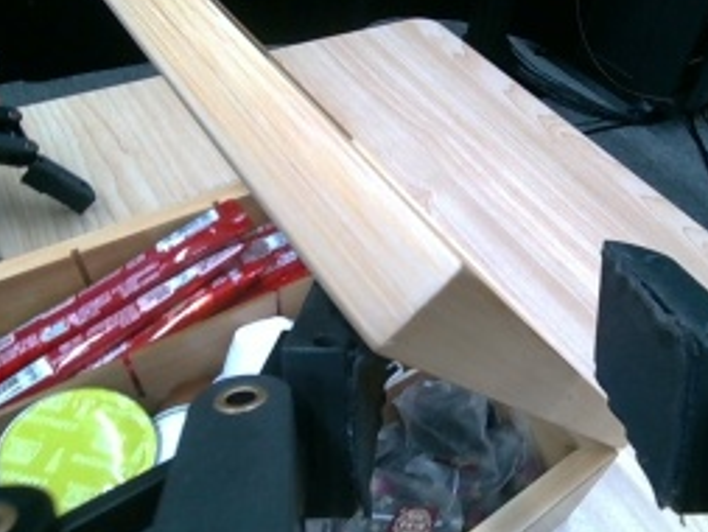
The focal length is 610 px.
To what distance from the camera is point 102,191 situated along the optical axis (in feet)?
1.444

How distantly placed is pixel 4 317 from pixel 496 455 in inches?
9.29

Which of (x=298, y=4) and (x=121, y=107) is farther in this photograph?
(x=298, y=4)

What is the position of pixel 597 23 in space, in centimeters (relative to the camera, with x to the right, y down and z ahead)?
(63.7, -63.6, 150.1)

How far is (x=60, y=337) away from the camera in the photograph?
0.299 metres

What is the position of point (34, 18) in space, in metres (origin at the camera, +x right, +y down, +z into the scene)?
(-0.670, -0.529, 1.379)

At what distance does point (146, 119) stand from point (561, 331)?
0.350 m

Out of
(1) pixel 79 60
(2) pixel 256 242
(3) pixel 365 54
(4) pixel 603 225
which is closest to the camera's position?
(2) pixel 256 242

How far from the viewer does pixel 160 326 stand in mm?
291

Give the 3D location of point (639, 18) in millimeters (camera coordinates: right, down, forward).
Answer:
(721, -629, 1433)

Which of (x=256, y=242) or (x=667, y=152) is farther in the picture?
(x=667, y=152)

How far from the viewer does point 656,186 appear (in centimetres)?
146.5

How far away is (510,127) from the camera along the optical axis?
51.1cm

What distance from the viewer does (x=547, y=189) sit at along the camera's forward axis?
0.460 metres

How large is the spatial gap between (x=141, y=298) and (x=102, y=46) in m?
1.387

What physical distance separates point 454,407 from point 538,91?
1591 mm

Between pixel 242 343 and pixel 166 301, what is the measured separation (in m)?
0.047

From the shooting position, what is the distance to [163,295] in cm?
30.3

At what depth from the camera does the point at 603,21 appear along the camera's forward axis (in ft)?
4.884

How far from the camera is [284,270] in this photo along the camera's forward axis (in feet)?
1.043

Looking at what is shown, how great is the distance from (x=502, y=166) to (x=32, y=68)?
1.326 metres

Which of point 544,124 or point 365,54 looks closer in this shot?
point 544,124

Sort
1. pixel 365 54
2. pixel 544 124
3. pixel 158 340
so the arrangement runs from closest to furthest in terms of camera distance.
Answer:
pixel 158 340 < pixel 544 124 < pixel 365 54
